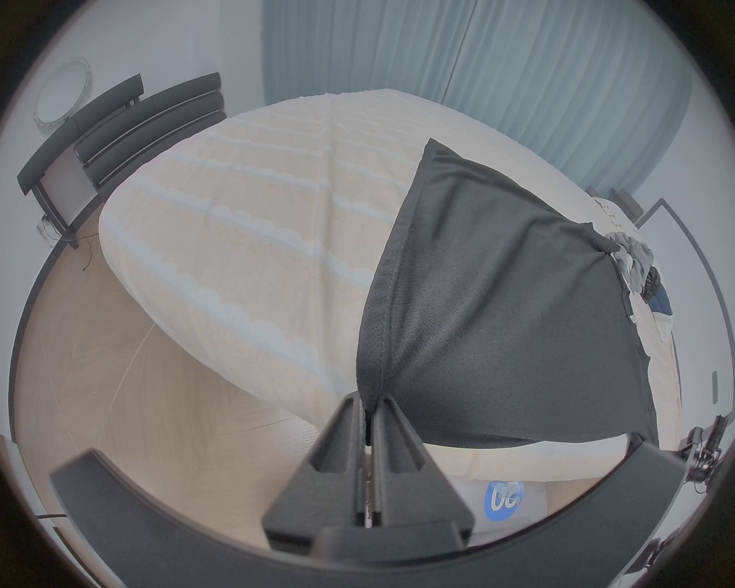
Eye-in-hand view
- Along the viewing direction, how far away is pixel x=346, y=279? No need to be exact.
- 6 inches.
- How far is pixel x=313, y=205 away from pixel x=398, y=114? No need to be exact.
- 21 inches.
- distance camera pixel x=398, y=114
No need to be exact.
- 18 inches.
